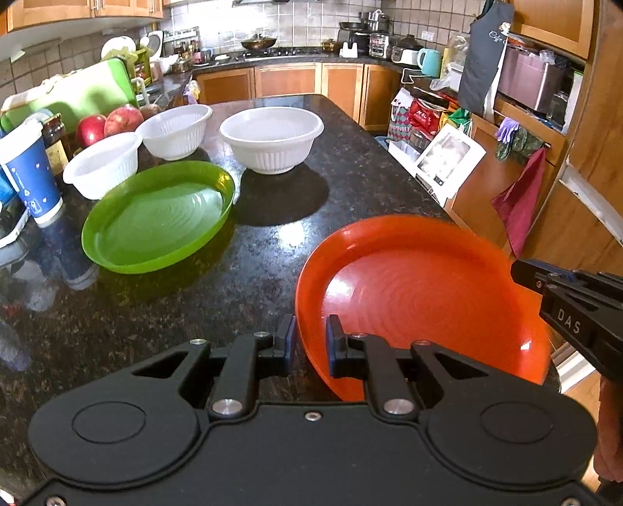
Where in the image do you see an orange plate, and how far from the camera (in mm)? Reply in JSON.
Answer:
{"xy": [409, 280], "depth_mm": 221}

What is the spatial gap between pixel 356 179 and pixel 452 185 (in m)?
1.347

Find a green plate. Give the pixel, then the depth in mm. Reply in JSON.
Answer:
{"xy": [156, 218], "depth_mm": 302}

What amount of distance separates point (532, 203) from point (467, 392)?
149.0 cm

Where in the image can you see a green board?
(78,97)

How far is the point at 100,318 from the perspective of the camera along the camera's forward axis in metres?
0.206

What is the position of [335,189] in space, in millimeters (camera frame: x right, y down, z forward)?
(25, -76, 344)

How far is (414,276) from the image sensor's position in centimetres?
22.4

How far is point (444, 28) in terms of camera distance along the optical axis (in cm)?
166.1

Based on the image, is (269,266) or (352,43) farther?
(352,43)

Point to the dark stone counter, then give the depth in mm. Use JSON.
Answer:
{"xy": [253, 273], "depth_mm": 251}

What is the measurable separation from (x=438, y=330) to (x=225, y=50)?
3.270 m

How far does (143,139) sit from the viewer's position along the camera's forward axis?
34.2cm

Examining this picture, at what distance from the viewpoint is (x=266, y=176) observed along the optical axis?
36.4 cm

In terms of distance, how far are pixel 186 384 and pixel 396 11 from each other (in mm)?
3385

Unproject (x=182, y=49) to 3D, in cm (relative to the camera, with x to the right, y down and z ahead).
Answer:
(-127.2, -193.8, 203.9)

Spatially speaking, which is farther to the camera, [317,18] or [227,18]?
[317,18]

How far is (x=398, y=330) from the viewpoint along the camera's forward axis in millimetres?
192

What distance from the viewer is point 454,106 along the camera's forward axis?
1574 mm

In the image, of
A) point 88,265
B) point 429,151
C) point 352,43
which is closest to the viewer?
point 88,265

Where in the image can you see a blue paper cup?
(29, 171)

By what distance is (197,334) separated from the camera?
0.675 feet
